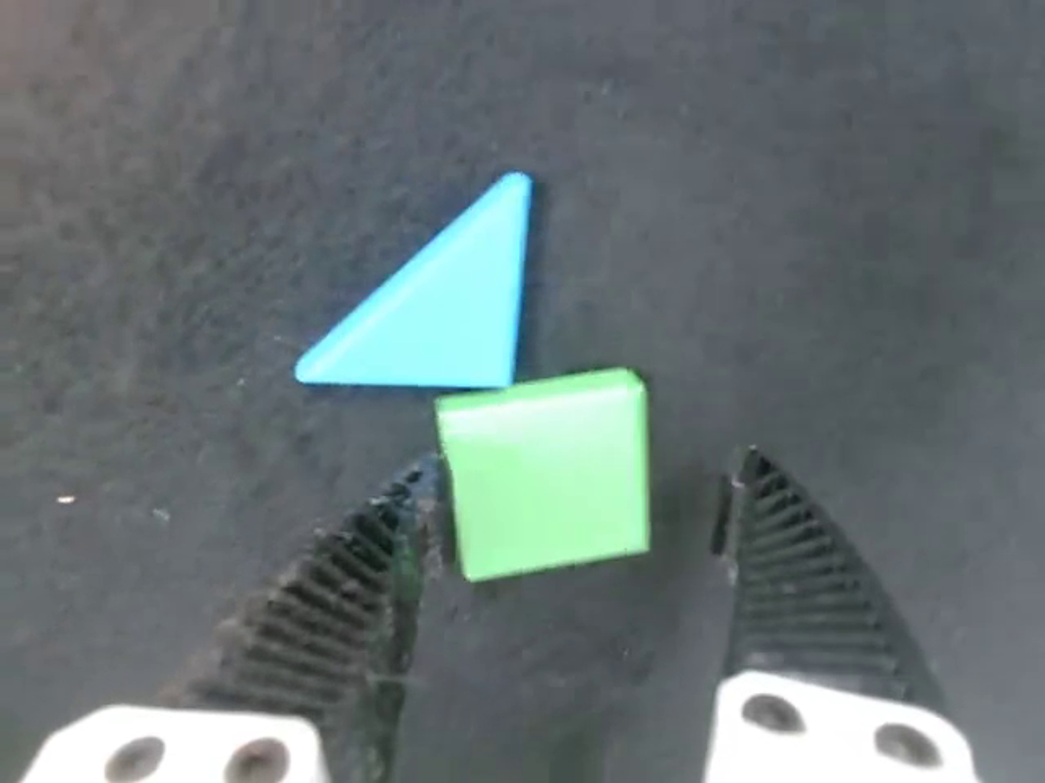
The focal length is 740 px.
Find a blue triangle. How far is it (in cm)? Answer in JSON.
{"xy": [433, 310], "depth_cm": 11.9}
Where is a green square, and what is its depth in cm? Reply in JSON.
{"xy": [542, 475], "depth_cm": 13.4}
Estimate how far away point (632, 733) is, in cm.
17.7
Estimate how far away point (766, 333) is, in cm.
14.0
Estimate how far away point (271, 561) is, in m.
0.14
